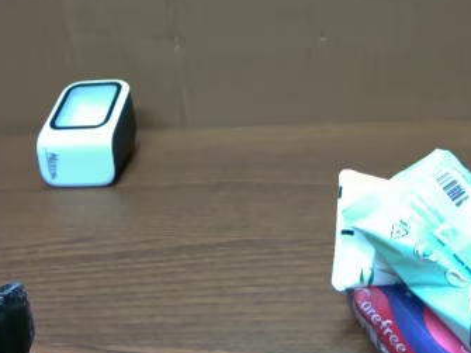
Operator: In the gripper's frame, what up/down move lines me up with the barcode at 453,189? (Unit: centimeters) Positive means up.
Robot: -6.1
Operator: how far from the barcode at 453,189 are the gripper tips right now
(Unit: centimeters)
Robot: 20.2
